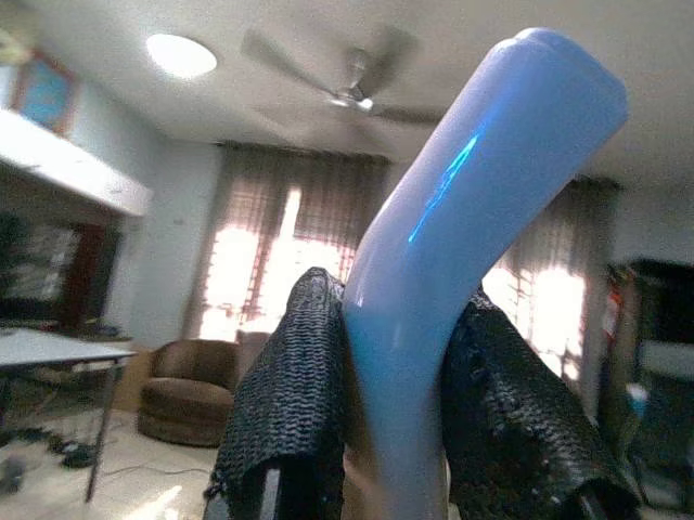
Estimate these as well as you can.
Give the depth of the surface at (x=473, y=150) relative to the camera. (in inches) Number only.

2.9

How far does the camera sit from the surface at (x=505, y=99)? (in inches) Number only.

2.9

How far is the surface at (x=569, y=92) from me, looking through this camera? (in inches) Number only.

2.8

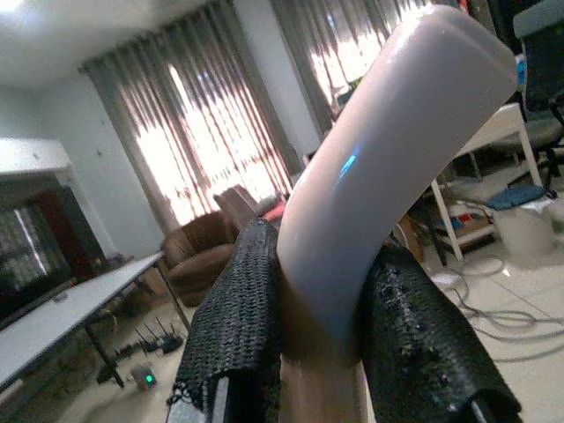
Give the depth of the surface at (x=402, y=137) relative to the camera. (in inches) Number only.

2.8

How far does the camera sit from the surface at (x=461, y=99)? (in inches) Number only.

2.7

How far is the surface at (x=367, y=81) from me, looking through this camera? (in inches) Number only.

3.0

